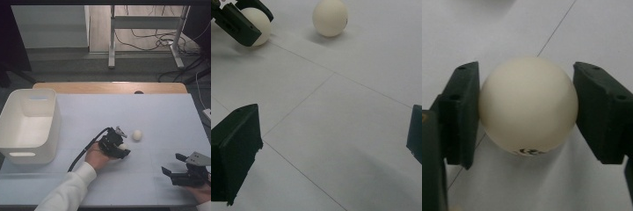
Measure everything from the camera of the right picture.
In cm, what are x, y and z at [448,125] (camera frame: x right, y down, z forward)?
(-2.7, 0.7, 7.7)

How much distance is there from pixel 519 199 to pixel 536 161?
0.019m

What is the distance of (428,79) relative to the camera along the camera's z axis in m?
0.110

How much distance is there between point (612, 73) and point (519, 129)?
74 millimetres

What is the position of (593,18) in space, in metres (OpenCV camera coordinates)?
(0.039, -0.052, 0.139)

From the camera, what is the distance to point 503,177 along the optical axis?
0.105 metres

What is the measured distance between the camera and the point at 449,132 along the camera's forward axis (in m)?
0.078

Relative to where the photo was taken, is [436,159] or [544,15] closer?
[436,159]

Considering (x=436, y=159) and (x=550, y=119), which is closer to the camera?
(x=436, y=159)

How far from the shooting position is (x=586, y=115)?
0.313 feet

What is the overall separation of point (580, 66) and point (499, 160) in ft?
0.184

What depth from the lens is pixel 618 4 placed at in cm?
14.6

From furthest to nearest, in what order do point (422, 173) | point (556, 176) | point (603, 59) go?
1. point (603, 59)
2. point (556, 176)
3. point (422, 173)

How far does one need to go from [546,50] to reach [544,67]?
0.039 m

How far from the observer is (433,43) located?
115mm

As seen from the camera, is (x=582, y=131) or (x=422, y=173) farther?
(x=582, y=131)

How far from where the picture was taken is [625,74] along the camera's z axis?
0.437 ft

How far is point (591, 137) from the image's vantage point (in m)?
0.091

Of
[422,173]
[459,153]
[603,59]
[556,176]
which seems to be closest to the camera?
[422,173]

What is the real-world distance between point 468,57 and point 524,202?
0.075 meters

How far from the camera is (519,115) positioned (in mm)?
84

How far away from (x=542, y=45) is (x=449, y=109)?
7.2 cm

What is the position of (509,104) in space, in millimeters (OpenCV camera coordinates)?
(-7, 0, 85)
